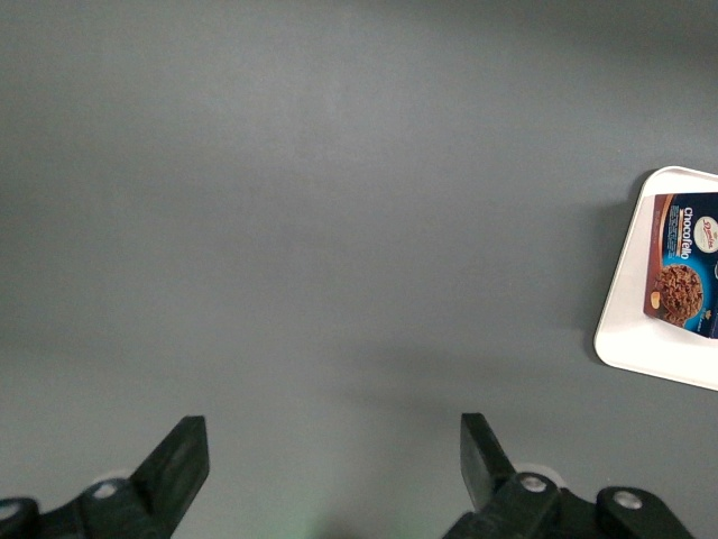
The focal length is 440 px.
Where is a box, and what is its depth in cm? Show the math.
Pixel: (681, 283)
Endpoints: (680, 193), (680, 327)
Size in the image = 327 − 193 = 134 px
Actual size ≈ 14.9 cm
Distance = focal length × actual size ÷ size in the image = 440 × 14.9 ÷ 134 = 48.9 cm
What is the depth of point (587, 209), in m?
0.534
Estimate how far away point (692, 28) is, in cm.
49.5
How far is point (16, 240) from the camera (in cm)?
55.8
